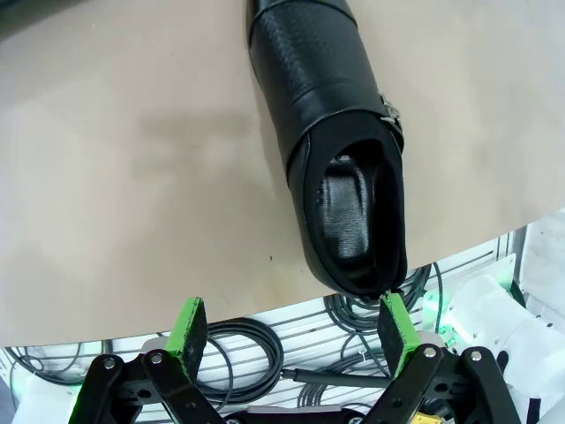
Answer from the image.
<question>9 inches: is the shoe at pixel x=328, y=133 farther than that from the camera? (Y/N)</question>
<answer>N</answer>
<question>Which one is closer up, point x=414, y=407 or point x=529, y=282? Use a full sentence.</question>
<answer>Of point x=414, y=407 and point x=529, y=282, the one in front from the camera's view is point x=414, y=407.</answer>
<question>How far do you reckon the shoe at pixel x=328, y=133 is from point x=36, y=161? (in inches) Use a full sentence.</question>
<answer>The vector from the shoe at pixel x=328, y=133 to point x=36, y=161 has a length of 9.4 inches.</answer>
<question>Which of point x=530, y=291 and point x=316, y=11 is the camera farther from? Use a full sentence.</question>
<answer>Between point x=530, y=291 and point x=316, y=11, the object deeper in the scene is point x=530, y=291.</answer>
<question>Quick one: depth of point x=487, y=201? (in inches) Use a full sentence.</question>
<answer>Point x=487, y=201 appears at a camera distance of 11.9 inches.</answer>
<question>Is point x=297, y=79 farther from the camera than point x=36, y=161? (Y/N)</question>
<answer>N</answer>
